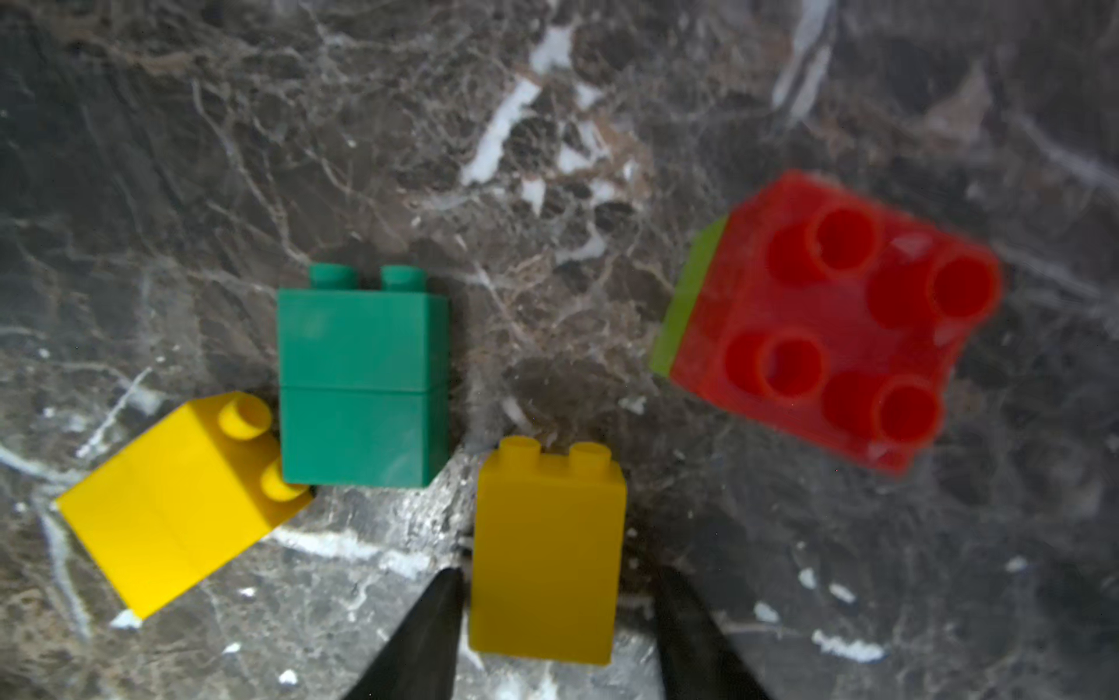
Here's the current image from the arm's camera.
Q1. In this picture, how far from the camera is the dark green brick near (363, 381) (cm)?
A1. 8.1 cm

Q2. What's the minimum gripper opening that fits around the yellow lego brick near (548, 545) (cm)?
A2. 3.1 cm

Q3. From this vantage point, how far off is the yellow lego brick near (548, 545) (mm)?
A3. 83 mm

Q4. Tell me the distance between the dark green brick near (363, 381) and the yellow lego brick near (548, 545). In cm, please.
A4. 5.0 cm

